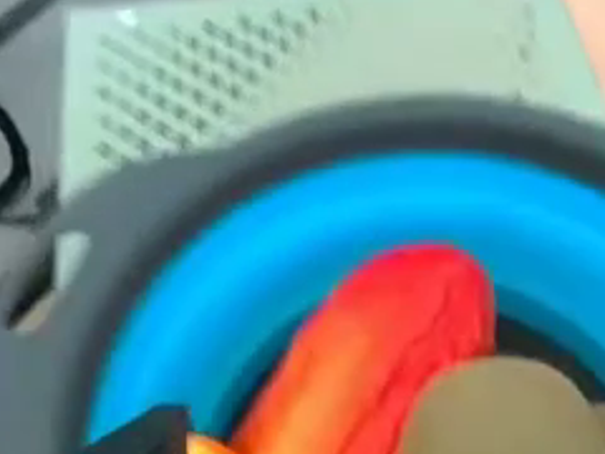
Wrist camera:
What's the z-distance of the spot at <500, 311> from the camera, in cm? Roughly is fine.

~27 centimetres

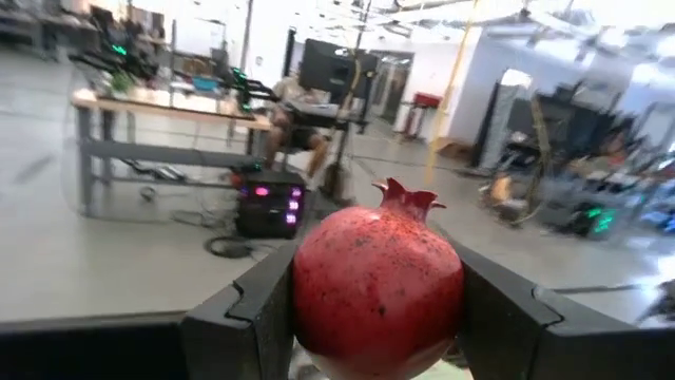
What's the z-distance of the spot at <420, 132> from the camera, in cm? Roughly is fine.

~636 centimetres

